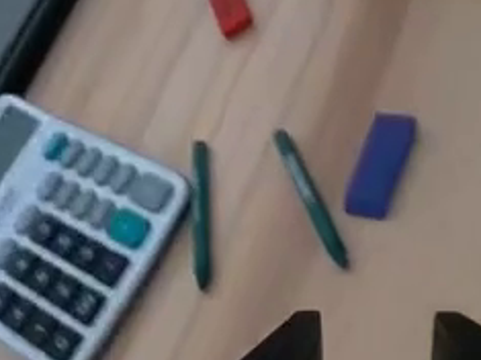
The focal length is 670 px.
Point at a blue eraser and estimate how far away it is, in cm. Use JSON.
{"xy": [375, 176], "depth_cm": 29.8}
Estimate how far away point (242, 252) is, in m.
0.318
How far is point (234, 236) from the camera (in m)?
0.325
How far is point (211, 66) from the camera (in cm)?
38.7
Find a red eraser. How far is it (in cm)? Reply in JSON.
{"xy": [230, 5], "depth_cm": 39.6}
